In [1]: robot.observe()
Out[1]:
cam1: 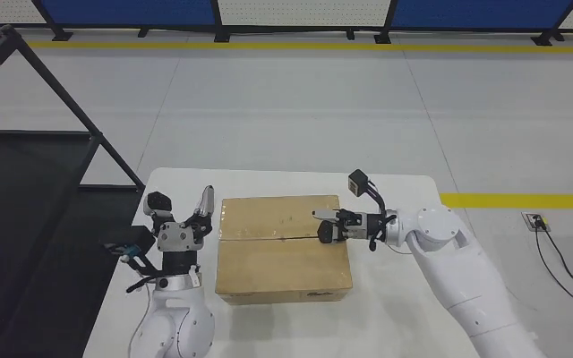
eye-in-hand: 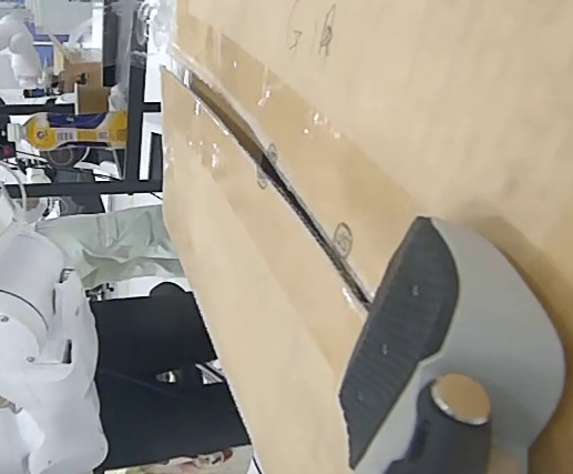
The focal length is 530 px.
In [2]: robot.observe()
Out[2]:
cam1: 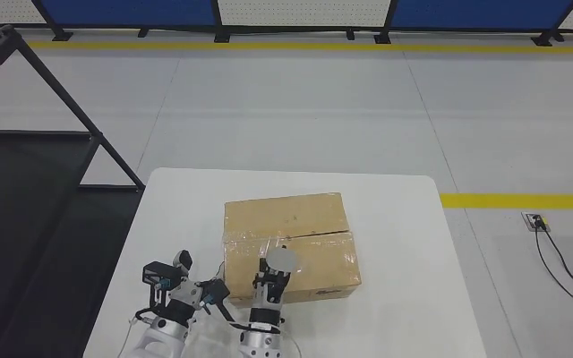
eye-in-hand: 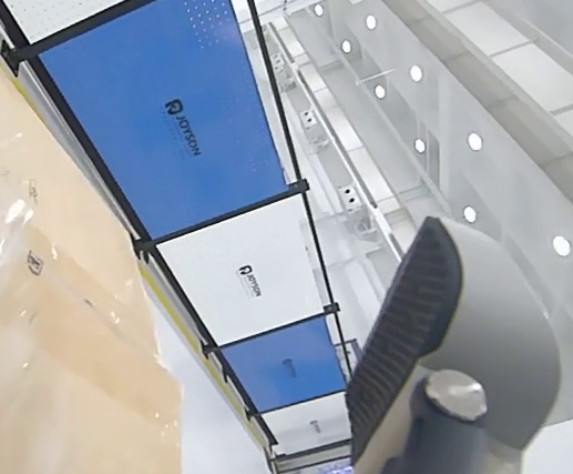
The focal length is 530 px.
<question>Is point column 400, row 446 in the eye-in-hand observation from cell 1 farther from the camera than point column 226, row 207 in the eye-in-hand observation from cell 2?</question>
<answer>nope</answer>
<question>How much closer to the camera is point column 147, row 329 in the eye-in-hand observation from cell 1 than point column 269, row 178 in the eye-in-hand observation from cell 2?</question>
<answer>91.6 inches</answer>
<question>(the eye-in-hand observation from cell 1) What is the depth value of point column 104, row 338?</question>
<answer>about 38.7 inches</answer>
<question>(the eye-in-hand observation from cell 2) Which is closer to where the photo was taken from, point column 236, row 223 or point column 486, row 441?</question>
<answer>point column 486, row 441</answer>
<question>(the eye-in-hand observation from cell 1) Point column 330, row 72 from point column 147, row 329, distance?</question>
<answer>about 37.2 inches</answer>
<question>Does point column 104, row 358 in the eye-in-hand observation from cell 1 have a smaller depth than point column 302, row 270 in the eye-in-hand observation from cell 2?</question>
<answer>yep</answer>
